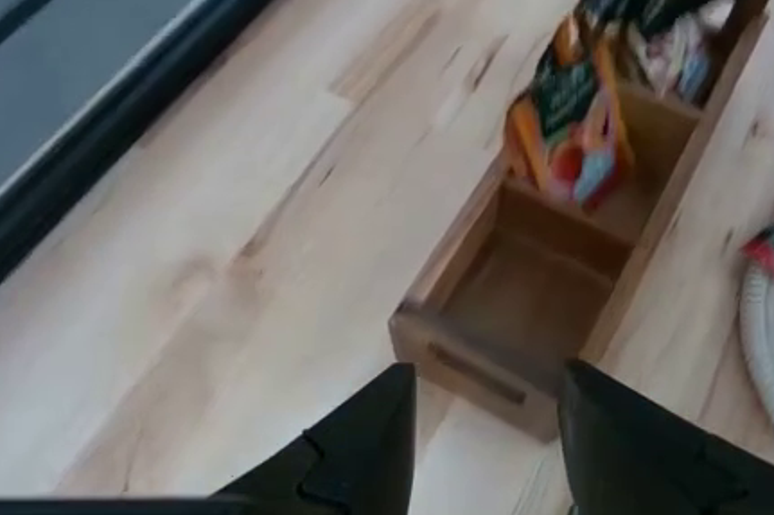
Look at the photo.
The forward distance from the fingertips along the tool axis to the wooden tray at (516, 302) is 160 mm.
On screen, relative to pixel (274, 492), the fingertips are higher.
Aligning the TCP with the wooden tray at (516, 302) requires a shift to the right.
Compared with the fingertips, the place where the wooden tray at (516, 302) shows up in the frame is higher.
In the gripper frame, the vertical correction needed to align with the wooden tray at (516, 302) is 43 mm down.
